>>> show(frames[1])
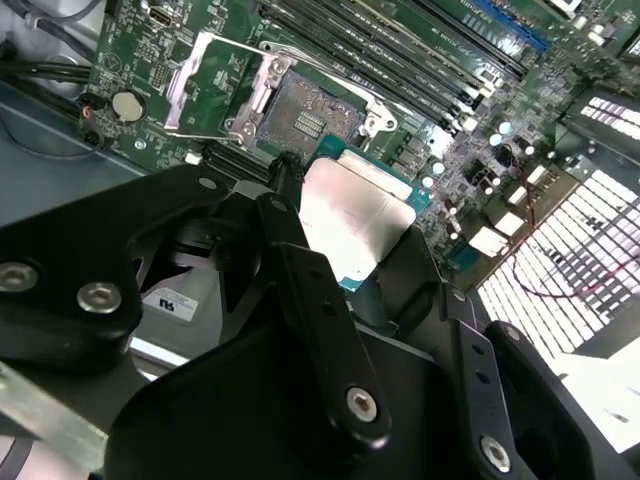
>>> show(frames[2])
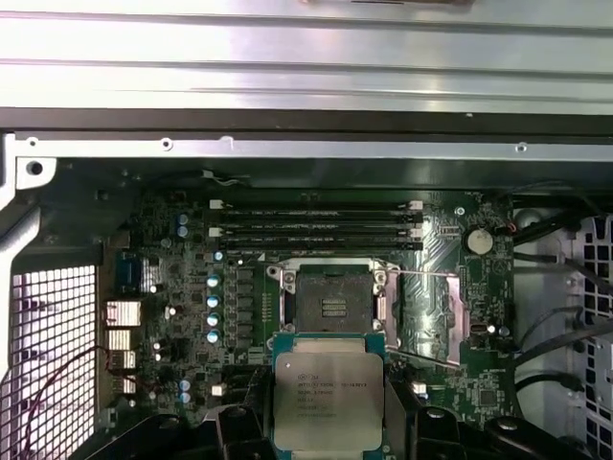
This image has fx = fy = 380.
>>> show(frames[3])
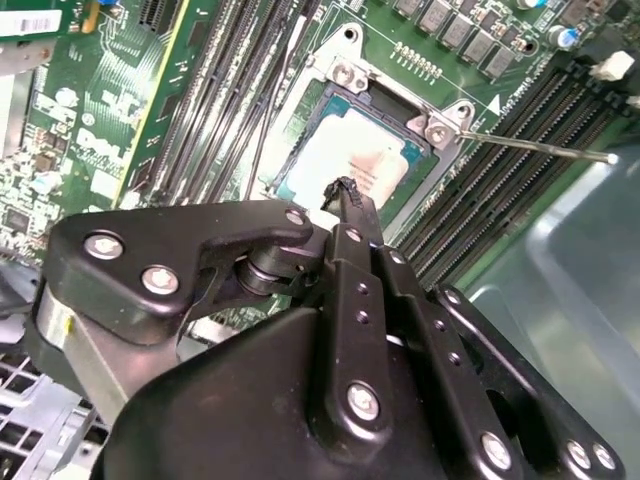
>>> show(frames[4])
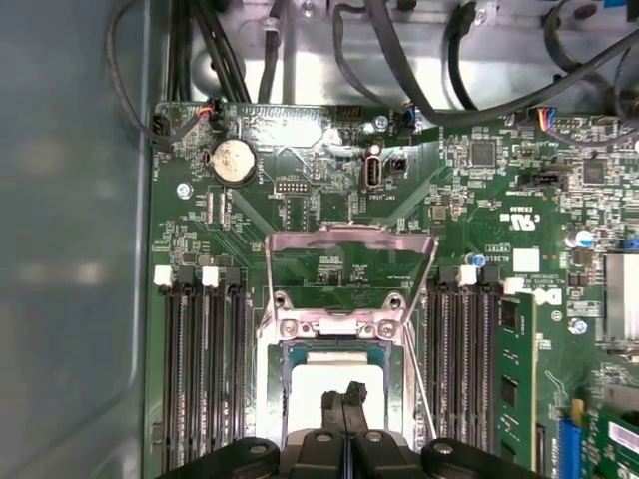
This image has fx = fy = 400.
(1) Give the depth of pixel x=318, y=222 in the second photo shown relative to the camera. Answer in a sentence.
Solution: Looking through the camera, pixel x=318, y=222 in the second photo shown is about 12 inches away.
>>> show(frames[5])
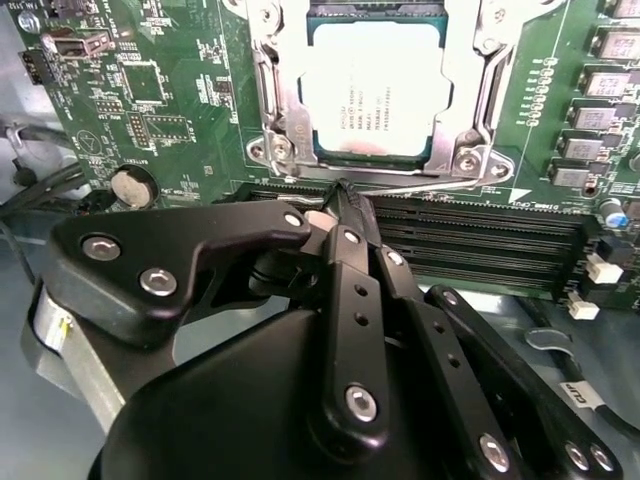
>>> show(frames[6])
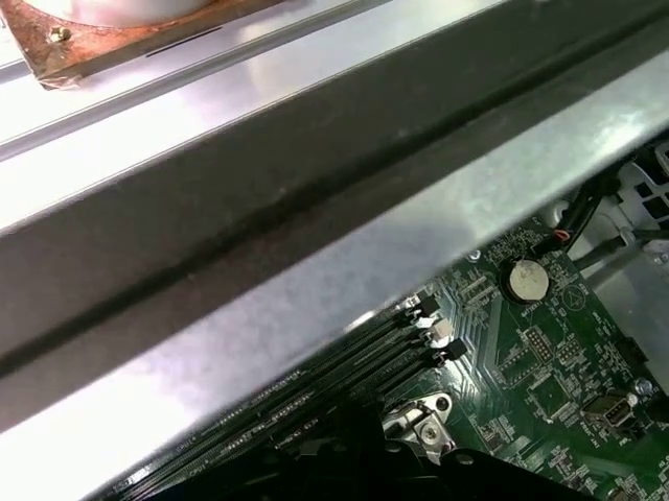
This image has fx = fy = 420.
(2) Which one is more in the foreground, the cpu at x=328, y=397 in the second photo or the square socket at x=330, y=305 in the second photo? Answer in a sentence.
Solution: Of the cpu at x=328, y=397 in the second photo and the square socket at x=330, y=305 in the second photo, the shallower in depth is the cpu.
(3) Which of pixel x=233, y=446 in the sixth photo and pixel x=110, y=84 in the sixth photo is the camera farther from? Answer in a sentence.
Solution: When pixel x=233, y=446 in the sixth photo and pixel x=110, y=84 in the sixth photo are compared by camera distance, the farther is pixel x=110, y=84 in the sixth photo.
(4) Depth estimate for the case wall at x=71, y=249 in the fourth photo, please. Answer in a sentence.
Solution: From where the picture was taken, the case wall at x=71, y=249 in the fourth photo is about 5 inches away.
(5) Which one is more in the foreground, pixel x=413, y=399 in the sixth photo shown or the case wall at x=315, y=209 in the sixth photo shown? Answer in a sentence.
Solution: Of pixel x=413, y=399 in the sixth photo shown and the case wall at x=315, y=209 in the sixth photo shown, nearest the camera position is the case wall at x=315, y=209 in the sixth photo shown.
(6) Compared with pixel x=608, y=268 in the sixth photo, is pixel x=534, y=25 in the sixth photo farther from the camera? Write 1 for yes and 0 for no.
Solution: 0
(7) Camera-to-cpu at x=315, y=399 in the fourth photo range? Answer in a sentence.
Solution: The cpu at x=315, y=399 in the fourth photo lies at roughly 7 inches from the camera.
